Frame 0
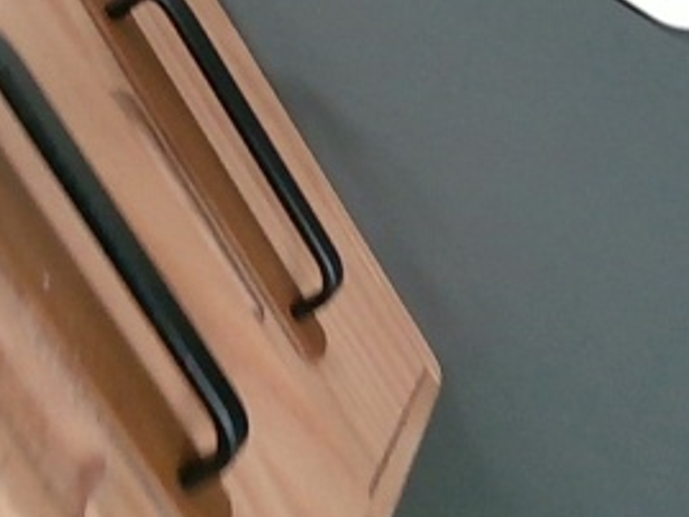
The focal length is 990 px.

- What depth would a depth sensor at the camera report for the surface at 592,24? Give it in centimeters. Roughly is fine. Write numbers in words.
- Fifty-one centimetres.
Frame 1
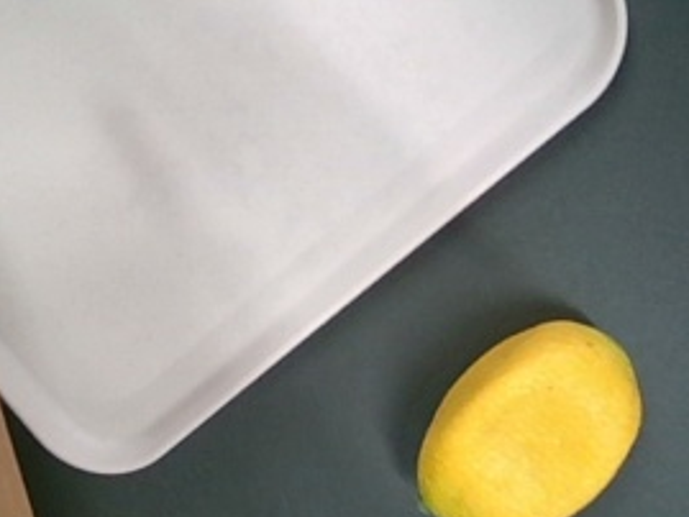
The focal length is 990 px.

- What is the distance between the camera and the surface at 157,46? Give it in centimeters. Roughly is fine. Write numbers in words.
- Thirty-five centimetres.
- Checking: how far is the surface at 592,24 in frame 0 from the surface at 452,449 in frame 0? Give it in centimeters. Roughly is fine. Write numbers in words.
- Twenty-seven centimetres.
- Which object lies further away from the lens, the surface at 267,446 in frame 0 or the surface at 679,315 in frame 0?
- The surface at 679,315 in frame 0.
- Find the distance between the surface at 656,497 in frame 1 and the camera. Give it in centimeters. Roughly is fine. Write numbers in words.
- Thirty-seven centimetres.
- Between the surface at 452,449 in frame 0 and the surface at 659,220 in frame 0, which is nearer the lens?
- The surface at 659,220 in frame 0.
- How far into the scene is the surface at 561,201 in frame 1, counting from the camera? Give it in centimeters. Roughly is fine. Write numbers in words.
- Thirty-five centimetres.
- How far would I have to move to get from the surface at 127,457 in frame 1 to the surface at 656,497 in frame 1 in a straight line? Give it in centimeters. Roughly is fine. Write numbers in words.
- Twenty centimetres.
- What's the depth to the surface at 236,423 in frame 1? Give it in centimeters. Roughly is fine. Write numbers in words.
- Thirty-eight centimetres.
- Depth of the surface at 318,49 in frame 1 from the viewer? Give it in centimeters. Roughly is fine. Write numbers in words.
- Thirty-five centimetres.
